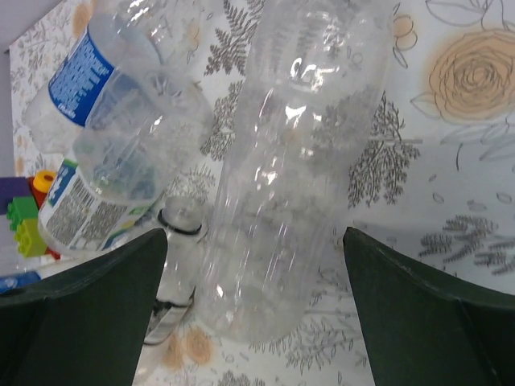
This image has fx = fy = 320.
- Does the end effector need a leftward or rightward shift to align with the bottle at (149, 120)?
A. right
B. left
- B. left
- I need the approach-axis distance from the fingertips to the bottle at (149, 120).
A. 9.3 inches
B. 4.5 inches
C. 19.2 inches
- B. 4.5 inches
